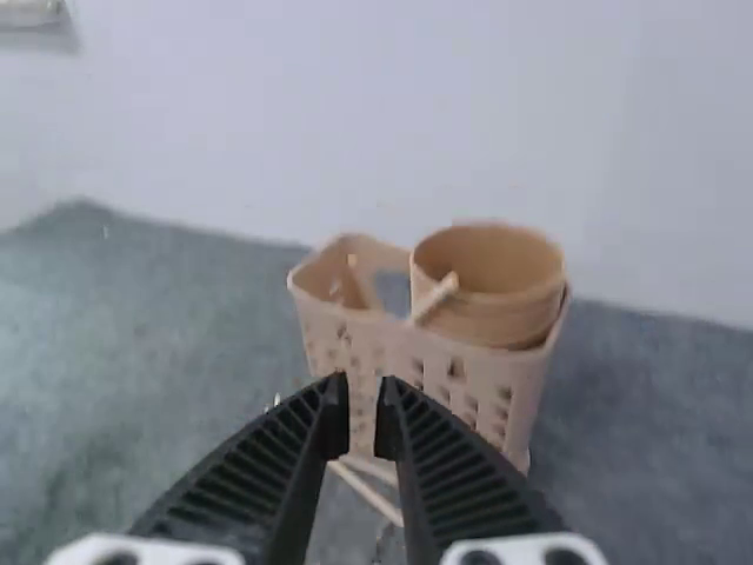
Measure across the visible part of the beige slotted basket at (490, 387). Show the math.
Physical size ≈ 14.4 cm
Edges: (302, 330), (542, 388)
Size in the image = √((542 − 302)² + (388 − 330)²) = 247 px
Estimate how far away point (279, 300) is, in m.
0.53
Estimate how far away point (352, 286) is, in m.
0.36
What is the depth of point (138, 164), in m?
0.63
